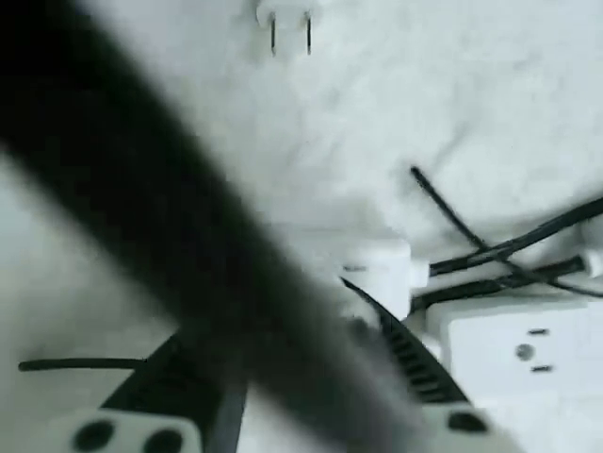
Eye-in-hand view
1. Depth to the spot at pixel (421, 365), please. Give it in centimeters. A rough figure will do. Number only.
9
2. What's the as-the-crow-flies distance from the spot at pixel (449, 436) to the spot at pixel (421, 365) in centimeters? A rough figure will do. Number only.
2
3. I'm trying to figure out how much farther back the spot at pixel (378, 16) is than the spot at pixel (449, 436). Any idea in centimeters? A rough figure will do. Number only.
5
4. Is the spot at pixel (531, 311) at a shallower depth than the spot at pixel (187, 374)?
No
